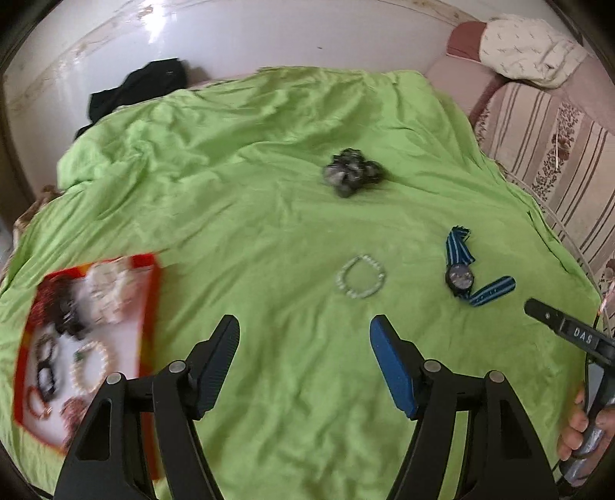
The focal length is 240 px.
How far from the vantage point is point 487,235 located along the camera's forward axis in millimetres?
301

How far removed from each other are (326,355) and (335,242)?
0.481 feet

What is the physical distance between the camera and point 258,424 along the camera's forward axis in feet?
0.530

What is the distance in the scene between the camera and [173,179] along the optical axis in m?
0.414

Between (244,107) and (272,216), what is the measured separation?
254 millimetres

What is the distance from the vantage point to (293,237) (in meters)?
0.305

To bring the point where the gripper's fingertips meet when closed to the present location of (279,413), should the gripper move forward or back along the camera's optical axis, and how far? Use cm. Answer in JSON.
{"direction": "forward", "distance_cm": 3.8}

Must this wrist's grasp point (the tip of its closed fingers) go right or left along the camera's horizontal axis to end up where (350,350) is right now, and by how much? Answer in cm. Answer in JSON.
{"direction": "right", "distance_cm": 4.3}

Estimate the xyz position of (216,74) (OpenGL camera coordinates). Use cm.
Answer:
(-27.9, 57.3, -53.9)

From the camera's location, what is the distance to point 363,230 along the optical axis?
0.319 metres

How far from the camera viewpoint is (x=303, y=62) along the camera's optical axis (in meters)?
0.553

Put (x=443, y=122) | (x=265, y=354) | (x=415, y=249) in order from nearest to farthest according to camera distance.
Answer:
(x=265, y=354), (x=415, y=249), (x=443, y=122)

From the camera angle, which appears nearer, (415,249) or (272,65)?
(415,249)

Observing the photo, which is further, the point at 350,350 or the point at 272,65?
the point at 272,65

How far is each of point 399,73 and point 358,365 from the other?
1.993 ft

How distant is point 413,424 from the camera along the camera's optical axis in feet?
0.502

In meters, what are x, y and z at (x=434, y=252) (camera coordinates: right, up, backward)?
(0.175, 0.007, -0.289)

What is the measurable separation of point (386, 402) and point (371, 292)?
121 mm

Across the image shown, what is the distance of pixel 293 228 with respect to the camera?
1.040ft

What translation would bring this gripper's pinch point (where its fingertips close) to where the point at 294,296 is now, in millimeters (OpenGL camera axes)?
(-11, -6, -116)

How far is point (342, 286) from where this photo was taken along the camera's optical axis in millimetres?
257

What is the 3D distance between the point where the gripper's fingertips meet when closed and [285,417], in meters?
0.108

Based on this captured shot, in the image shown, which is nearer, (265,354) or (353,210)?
(265,354)

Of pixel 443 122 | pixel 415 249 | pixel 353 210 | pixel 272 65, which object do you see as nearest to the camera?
pixel 415 249

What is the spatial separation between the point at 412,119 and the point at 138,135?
0.589 metres

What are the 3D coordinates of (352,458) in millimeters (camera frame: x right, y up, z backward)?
(38, -163, -138)

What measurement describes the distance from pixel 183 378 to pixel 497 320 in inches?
12.36
